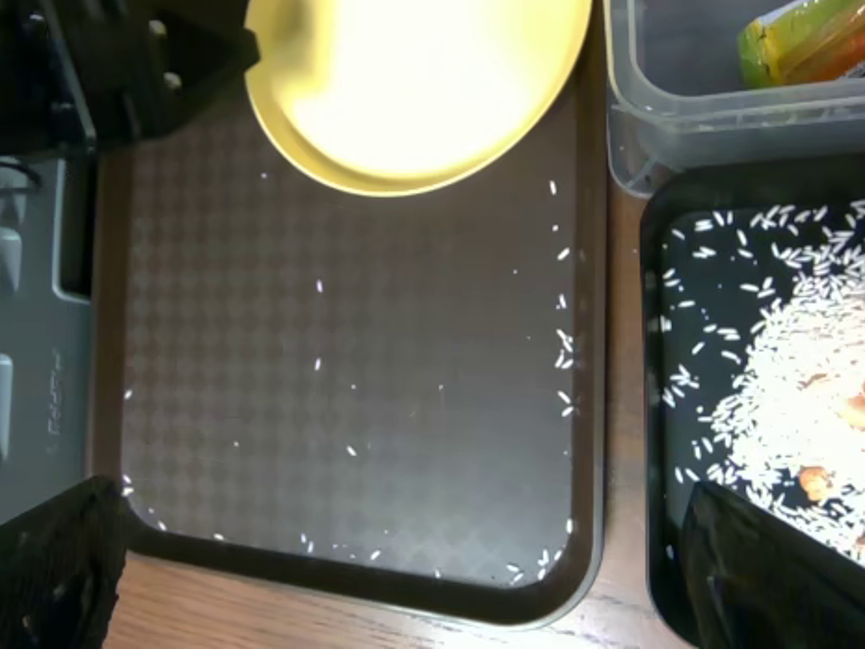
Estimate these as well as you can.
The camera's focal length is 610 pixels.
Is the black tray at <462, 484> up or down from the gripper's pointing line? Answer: Down
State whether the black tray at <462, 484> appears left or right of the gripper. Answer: Right
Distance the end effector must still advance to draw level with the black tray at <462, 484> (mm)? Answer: 164mm
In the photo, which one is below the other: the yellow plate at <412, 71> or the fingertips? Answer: The fingertips
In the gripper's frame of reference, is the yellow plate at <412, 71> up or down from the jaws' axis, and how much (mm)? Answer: Up: 54mm
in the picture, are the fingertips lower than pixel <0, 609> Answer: No
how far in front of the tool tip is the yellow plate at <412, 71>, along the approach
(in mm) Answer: 268mm
